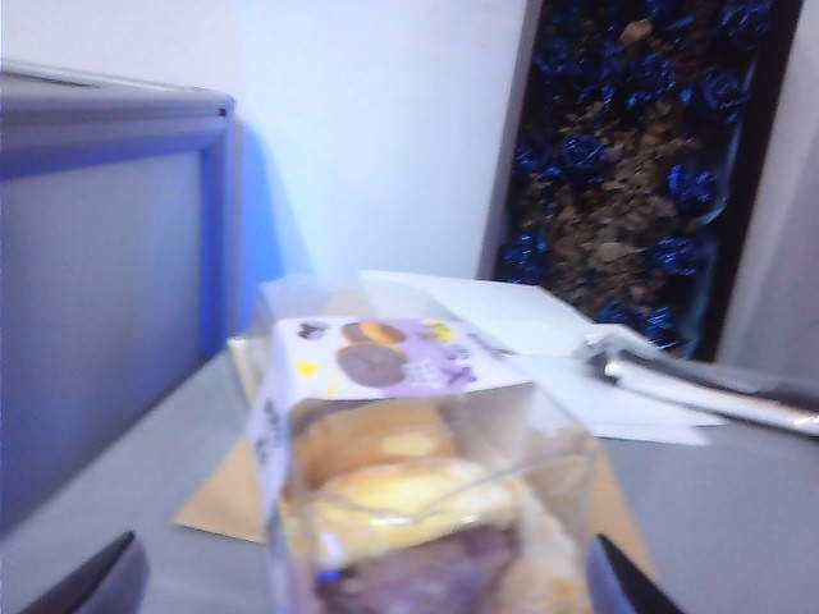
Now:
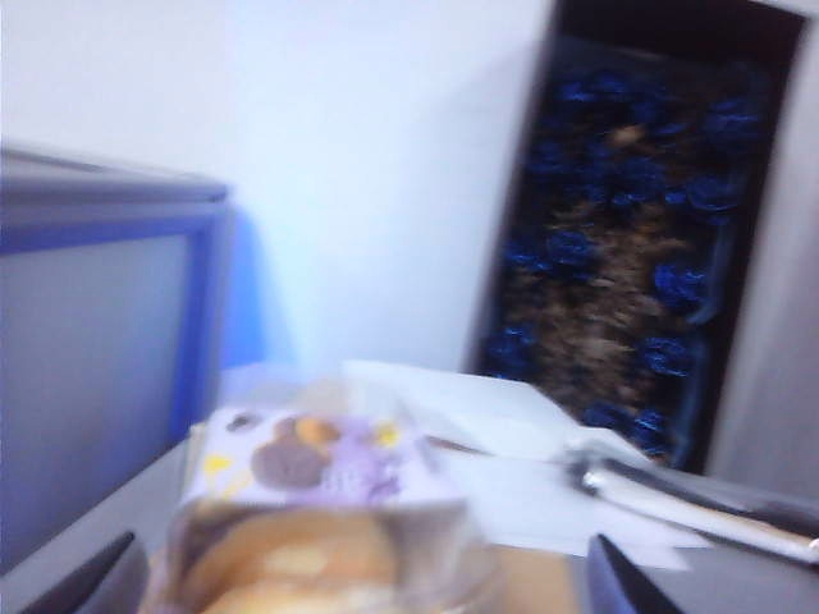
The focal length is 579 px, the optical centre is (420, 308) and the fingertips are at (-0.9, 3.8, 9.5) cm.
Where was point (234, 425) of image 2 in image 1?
[305, 332]
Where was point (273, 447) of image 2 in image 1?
[351, 349]
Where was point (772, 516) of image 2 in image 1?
[780, 395]
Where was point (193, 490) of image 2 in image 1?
[296, 392]
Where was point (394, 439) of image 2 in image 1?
[451, 336]
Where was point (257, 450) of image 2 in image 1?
[339, 353]
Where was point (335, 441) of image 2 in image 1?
[403, 341]
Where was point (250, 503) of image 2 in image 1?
[351, 398]
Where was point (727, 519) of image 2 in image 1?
[738, 400]
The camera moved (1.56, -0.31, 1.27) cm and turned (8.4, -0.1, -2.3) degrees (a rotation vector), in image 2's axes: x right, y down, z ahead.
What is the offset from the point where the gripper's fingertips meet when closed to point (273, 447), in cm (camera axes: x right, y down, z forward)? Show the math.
Same point in image 1: (351, 349)
Lens distortion: small
With the camera's turn undone = (351, 349) rotated by (-8.4, 0.1, 2.3) degrees = (347, 433)
Shift in x = 347 − 273 = 74 px
Pixels from centre = 347 − 420 = -73 px
Depth = (focal length × move right − pixels from centre × move ahead) ÷ shift = (579 × 1.56 − (-73) × 1.27) ÷ 74 = (903.24 − (-92.71)) ÷ 74 = 995.95 ÷ 74 = 13.5 cm
Right of the camera = (x − centre x) × depth ÷ focal length = (273 − 420) × 13.5 ÷ 579 = -3.4 cm
Down from the camera = (y − centre y) × depth ÷ focal length = (447 − 308) × 13.5 ÷ 579 = 3.2 cm
From the fingertips = (right, down, depth) − fingertips = (-3.4, 3.2, 13.5) − (-0.9, 3.8, 9.5) = (-2.5, -0.6, 4.0) cm
Between the fingers? no
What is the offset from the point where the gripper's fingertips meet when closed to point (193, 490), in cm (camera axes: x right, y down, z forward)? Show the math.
Same point in image 1: (296, 392)
Lens distortion: small
With the camera's turn undone = (296, 392) rotated by (-8.4, 0.1, 2.3) degrees = (288, 476)
Shift in x = 288 − 193 = 95 px
Pixels from centre = 288 − 420 = -132 px
Depth = (focal length × move right − pixels from centre × move ahead) ÷ shift = (579 × 1.56 − (-132) × 1.27) ÷ 95 = (903.24 − (-167.64)) ÷ 95 = 1070.88 ÷ 95 = 11.3 cm
Right of the camera = (x − centre x) × depth ÷ focal length = (193 − 420) × 11.3 ÷ 579 = -4.4 cm
Down from the camera = (y − centre y) × depth ÷ focal length = (490 − 308) × 11.3 ÷ 579 = 3.6 cm
From the fingertips = (right, down, depth) − fingertips = (-4.4, 3.6, 11.3) − (-0.9, 3.8, 9.5) = (-3.5, -0.2, 1.8) cm
Between the fingers? no
